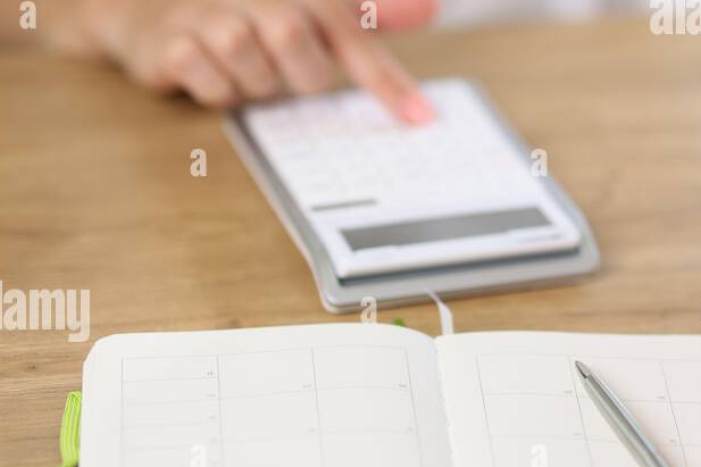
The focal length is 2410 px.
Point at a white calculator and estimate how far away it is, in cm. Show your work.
Position in the image: (410, 194)
Edge pixels: (236, 144), (593, 248)
Apparent size = √((593 - 236)² + (248 - 144)²) = 372 px
Actual size ≈ 16.5 cm
Distance = focal length · actual size / apparent size = 2410 · 16.5 / 372 = 106.9 cm
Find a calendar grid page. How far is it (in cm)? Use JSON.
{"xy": [580, 449], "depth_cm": 87.5}
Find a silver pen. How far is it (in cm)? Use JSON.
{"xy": [639, 444], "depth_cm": 87.4}
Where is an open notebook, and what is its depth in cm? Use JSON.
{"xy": [430, 423], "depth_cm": 88.1}
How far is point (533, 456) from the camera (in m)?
0.868
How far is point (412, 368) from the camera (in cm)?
91.4
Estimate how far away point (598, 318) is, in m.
0.984
